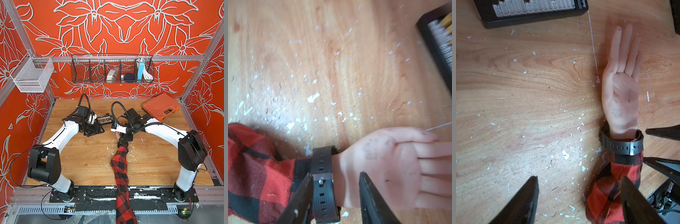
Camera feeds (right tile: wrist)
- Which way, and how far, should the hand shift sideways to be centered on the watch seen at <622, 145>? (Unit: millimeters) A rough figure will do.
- Right by 77 millimetres.
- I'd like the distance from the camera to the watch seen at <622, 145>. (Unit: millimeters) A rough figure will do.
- 230 millimetres.
